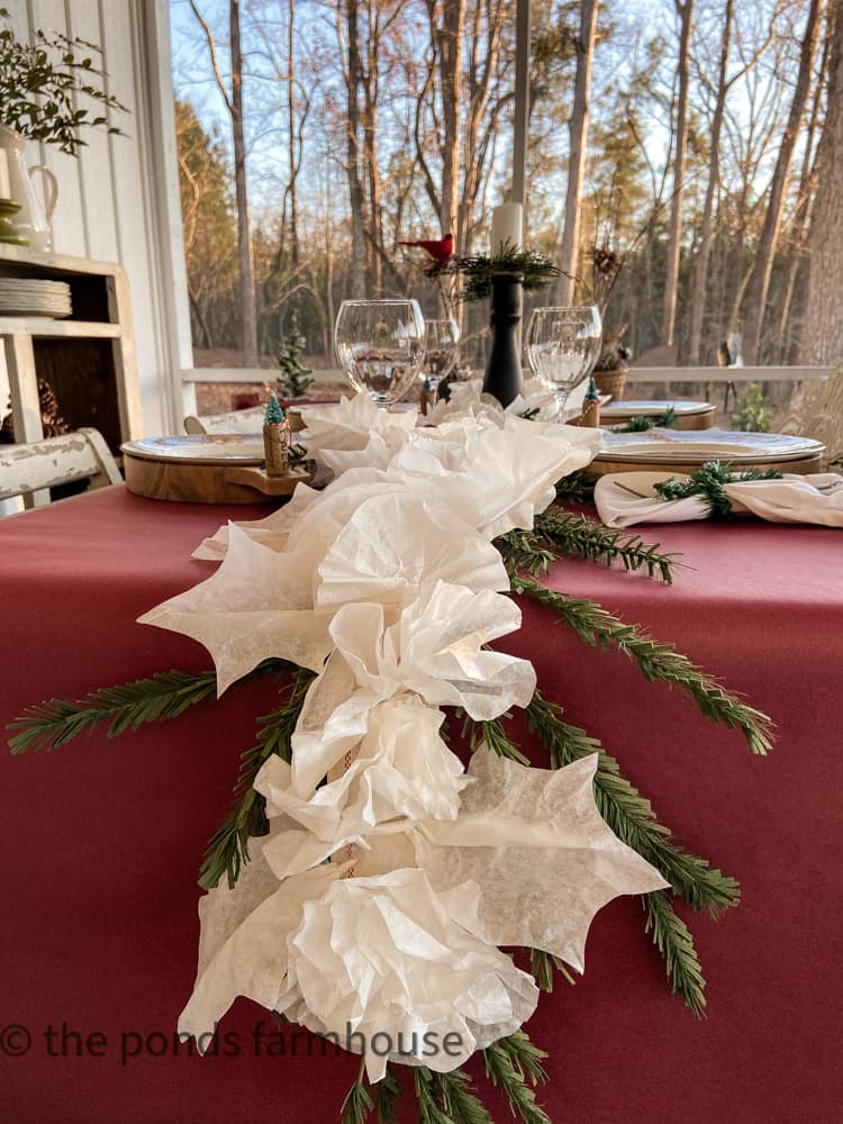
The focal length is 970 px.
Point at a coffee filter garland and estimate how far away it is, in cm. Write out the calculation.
Location: (388, 750)
Opposite edges: (393, 418), (399, 1059)
Size in the image = sqrt((399 - 393)**2 + (1059 - 418)**2) = 641 px
Actual size ~ 54.4 cm
Distance from the camera = focal length * actual size / size in the image = 970 * 54.4 / 641 = 82.3 cm
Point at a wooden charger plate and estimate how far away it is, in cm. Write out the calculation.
Location: (705, 450)
Opposite edges: (597, 454), (824, 450)
Size in the image = sqrt((824 - 597)**2 + (454 - 450)**2) = 227 px
Actual size ~ 33.0 cm
Distance from the camera = focal length * actual size / size in the image = 970 * 33.0 / 227 = 141.0 cm
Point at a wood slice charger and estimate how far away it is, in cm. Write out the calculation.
Location: (205, 470)
Opposite edges: (124, 463), (326, 479)
Size in the image = sqrt((326 - 124)**2 + (479 - 463)**2) = 203 px
Actual size ~ 28.1 cm
Distance from the camera = focal length * actual size / size in the image = 970 * 28.1 / 203 = 134.3 cm
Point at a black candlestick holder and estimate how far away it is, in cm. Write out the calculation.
Location: (505, 338)
Opposite edges: (502, 406), (508, 273)
Size in the image = sqrt((508 - 502)**2 + (406 - 273)**2) = 133 px
Actual size ~ 25.7 cm
Distance from the camera = focal length * actual size / size in the image = 970 * 25.7 / 133 = 187.4 cm
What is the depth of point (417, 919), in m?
0.80
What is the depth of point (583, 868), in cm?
83.8
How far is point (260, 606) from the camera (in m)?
0.87
